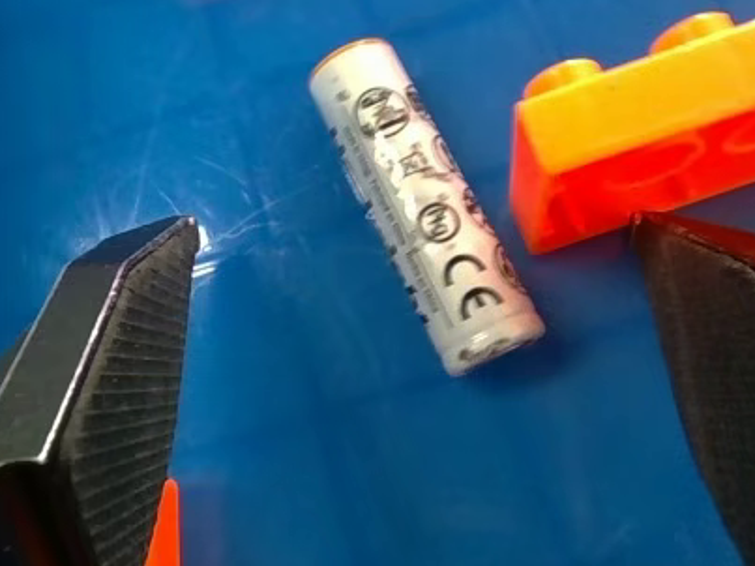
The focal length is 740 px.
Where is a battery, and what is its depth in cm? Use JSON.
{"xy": [471, 298], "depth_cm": 9.8}
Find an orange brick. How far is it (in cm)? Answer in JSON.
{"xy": [729, 105], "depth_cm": 8.4}
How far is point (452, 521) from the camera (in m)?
0.098
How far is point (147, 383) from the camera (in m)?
0.076
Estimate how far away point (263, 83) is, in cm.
12.4
